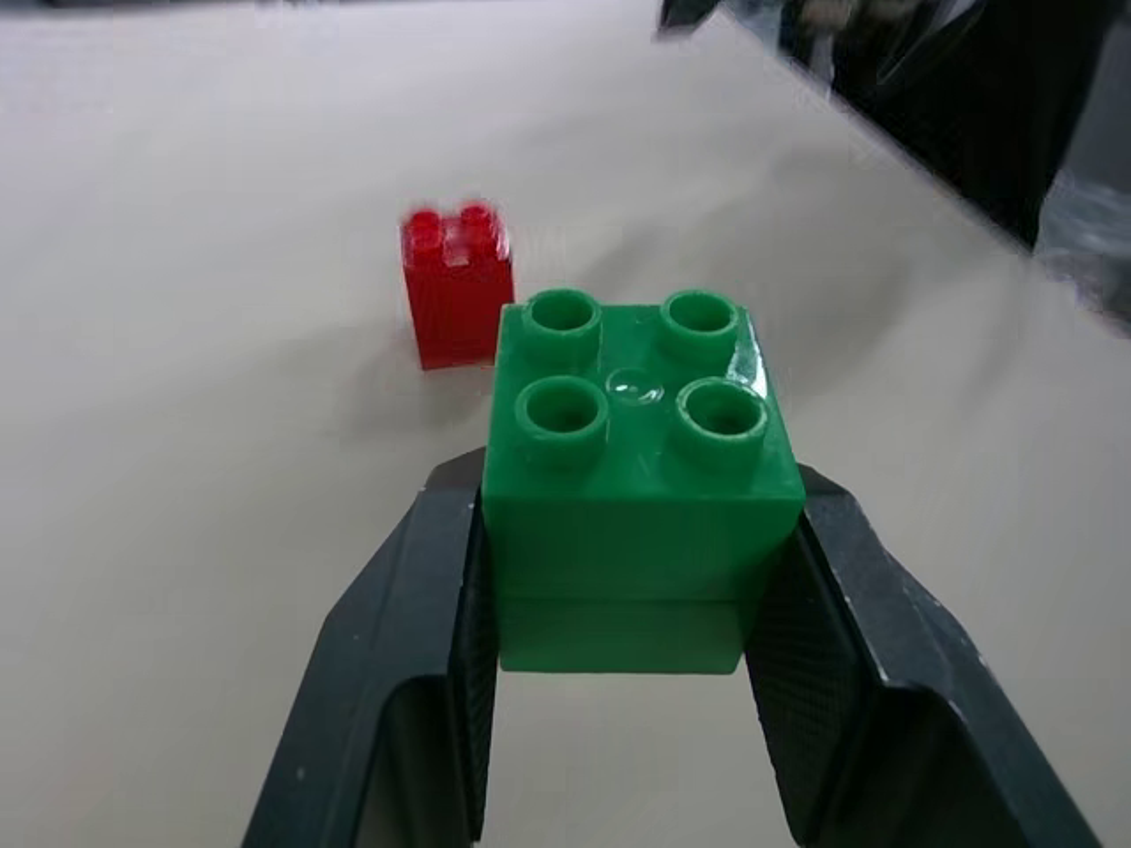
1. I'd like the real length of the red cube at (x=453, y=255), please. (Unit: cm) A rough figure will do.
5
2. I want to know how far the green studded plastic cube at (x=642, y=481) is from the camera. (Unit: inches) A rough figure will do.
3
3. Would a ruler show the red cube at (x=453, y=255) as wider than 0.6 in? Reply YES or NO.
YES.
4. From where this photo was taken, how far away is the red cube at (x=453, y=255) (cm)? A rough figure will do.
22
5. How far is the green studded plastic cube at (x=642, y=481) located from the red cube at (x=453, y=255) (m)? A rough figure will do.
0.16
